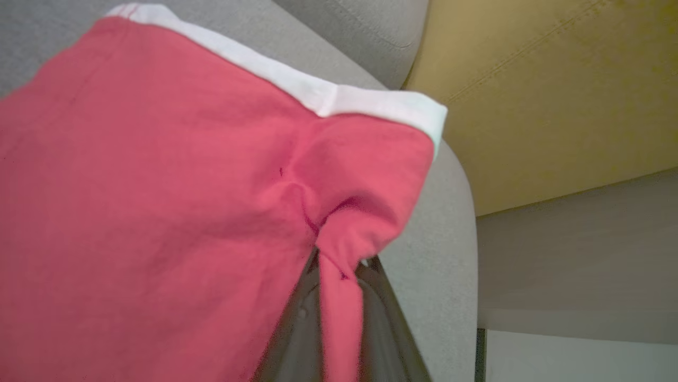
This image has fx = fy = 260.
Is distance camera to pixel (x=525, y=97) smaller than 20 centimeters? No
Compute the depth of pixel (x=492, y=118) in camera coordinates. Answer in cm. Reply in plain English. Close to 33.4 centimeters.
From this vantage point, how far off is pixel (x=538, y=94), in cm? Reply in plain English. Roughly 29.2 centimeters.
